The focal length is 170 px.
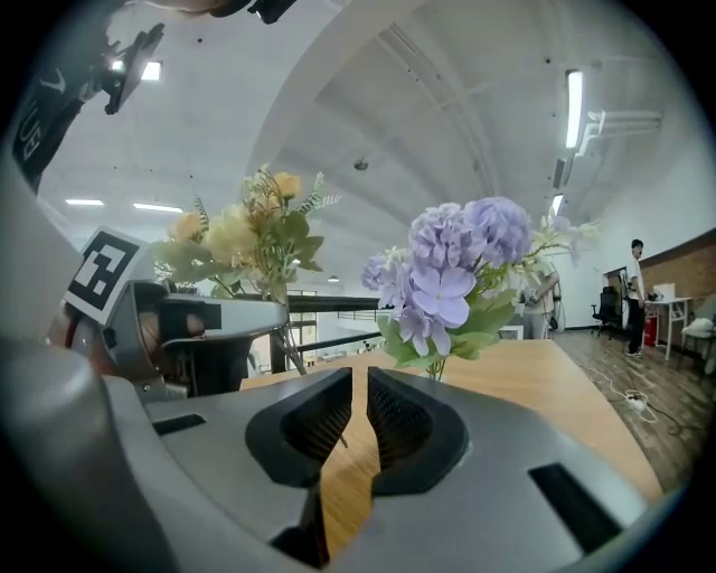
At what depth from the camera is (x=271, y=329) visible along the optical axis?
0.428 ft

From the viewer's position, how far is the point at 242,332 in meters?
0.11

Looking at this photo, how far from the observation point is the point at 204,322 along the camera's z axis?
9.2cm
